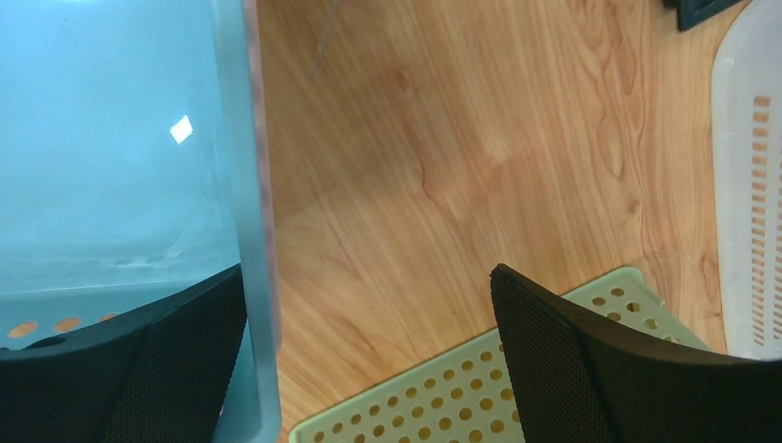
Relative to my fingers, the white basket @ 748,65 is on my right.
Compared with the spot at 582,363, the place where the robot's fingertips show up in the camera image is higher.
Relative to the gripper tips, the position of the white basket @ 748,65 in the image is higher.
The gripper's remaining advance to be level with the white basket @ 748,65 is 12.8cm.
